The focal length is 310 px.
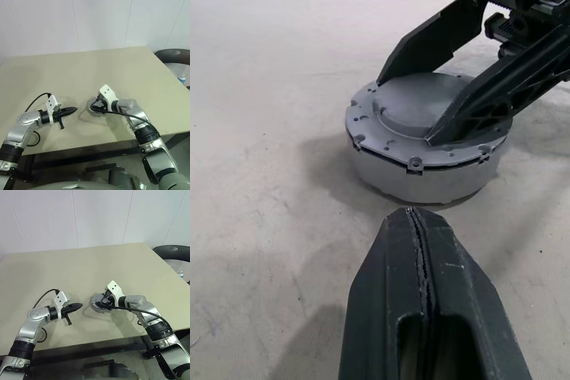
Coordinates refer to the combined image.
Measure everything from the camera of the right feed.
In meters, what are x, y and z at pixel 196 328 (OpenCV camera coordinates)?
(-0.080, 0.060, 0.133)

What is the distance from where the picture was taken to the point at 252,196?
0.184 metres

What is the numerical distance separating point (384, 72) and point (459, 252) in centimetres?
14.9

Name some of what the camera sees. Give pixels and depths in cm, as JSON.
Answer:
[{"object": "motor housing", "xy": [431, 179], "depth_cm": 15.1}]

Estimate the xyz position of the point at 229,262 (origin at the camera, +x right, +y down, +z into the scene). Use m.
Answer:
(-0.075, 0.036, 0.155)

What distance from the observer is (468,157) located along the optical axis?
0.146 metres

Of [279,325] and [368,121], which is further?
[368,121]

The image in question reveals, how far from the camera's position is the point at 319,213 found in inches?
6.81

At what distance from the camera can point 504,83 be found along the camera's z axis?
13.6 cm

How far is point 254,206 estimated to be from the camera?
0.179m

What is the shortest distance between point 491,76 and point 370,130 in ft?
0.210

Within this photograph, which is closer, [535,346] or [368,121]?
[535,346]

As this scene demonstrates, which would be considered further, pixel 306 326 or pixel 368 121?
pixel 368 121

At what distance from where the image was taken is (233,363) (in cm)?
12.3

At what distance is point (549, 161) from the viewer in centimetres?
19.2

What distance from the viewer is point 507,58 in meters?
0.139

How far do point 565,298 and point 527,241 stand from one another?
0.031 meters

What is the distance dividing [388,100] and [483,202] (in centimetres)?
7.8
